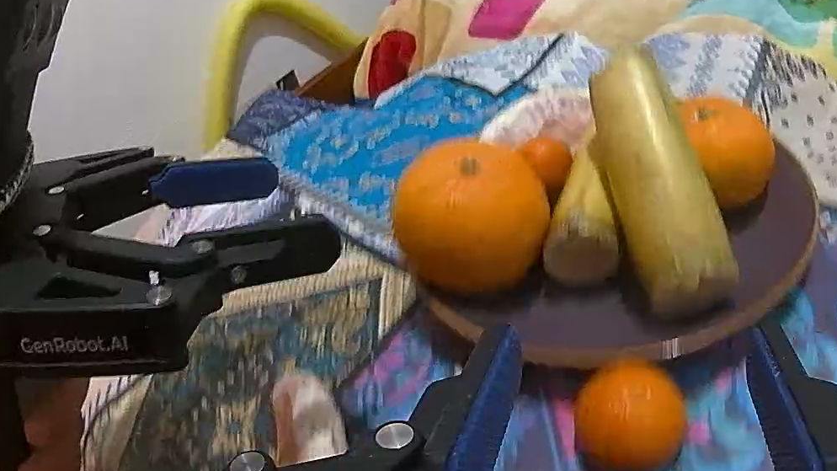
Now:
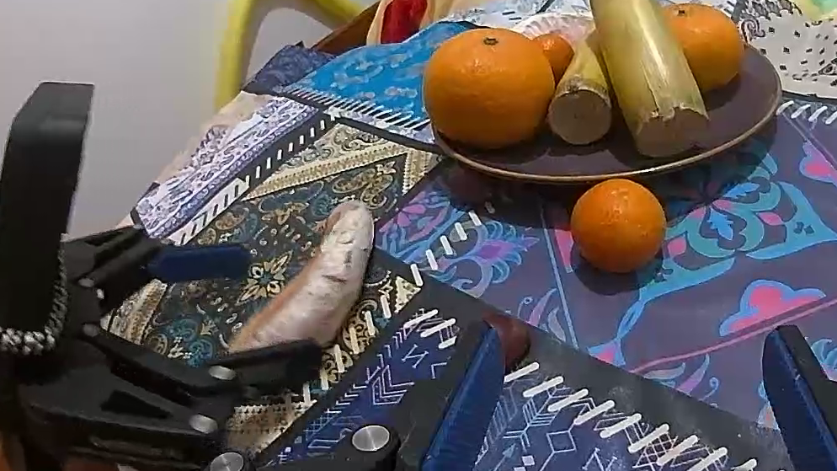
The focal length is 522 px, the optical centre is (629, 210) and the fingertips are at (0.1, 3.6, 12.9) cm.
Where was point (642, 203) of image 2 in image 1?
[659, 399]
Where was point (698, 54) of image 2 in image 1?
[723, 174]
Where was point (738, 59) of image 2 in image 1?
[768, 169]
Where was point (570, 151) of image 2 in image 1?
[569, 296]
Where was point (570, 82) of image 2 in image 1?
[569, 220]
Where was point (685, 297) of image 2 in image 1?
out of view
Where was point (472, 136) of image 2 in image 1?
[453, 285]
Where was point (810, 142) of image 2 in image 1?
out of view
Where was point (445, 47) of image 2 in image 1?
[415, 168]
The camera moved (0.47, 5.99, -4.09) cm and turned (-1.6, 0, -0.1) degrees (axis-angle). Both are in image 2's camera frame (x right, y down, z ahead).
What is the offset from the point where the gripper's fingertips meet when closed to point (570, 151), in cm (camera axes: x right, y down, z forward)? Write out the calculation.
Same point in image 1: (569, 296)
Lens distortion: small
With the camera's turn undone = (569, 296) rotated by (1.6, 0, 0.1) degrees = (569, 281)
Disparity in y = 281 - 151 = 130 px
Pixels from centre = 281 - 210 = 71 px
Depth = (focal length * move down - pixels from centre * move ahead) / disparity = (522 * 5.99 - 71 * (-4.09)) / 130 = (3126.78 - (-290.39)) / 130 = 3417.17 / 130 = 26.3 cm
Right of the camera = (x - centre x) * depth / focal length = (570 - 629) * 26.3 / 522 = -3.0 cm
Down from the camera = (y - centre y) * depth / focal length = (151 - 210) * 26.3 / 522 = -3.0 cm
Offset = (right, down, depth) - fingertips = (-3.0, -3.0, 26.3) - (0.1, 3.6, 12.9) = (-3.1, -6.6, 13.4) cm
Would the fingertips close on that exact spot? no
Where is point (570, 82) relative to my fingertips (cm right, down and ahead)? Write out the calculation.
Same point in image 1: (569, 220)
Lens distortion: small
With the camera's turn undone = (569, 220) rotated by (1.6, 0, 0.1) degrees = (569, 205)
Disparity in y = 205 - 82 = 123 px
Pixels from centre = 205 - 210 = -5 px
Depth = (focal length * move down - pixels from centre * move ahead) / disparity = (522 * 5.99 - (-5) * (-4.09)) / 123 = (3126.78 - 20.45) / 123 = 3106.33 / 123 = 25.3 cm
Right of the camera ~ -2.9 cm
Down from the camera ~ -6.4 cm
Offset = (right, down, depth) - fingertips = (-2.9, -6.4, 25.3) - (0.1, 3.6, 12.9) = (-3.0, -10.0, 12.4) cm
Would the fingertips close on that exact spot? no
